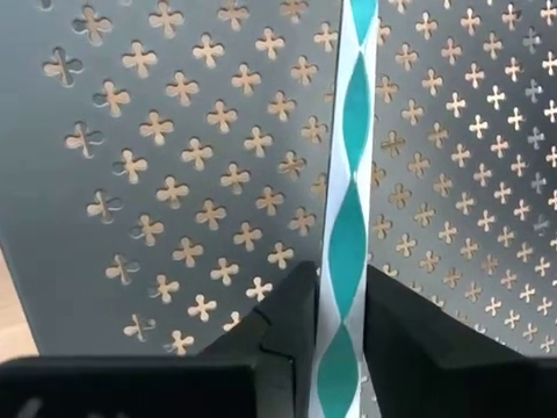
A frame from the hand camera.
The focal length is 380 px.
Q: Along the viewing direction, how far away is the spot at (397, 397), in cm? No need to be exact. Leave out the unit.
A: 7
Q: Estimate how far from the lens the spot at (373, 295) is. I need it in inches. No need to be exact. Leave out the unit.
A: 3
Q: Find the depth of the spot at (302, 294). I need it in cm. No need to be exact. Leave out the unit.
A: 8
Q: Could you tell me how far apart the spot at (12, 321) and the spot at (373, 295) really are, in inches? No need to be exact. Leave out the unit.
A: 8
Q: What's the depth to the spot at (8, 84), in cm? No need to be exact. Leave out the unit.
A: 13
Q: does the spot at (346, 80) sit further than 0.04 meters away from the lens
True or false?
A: true
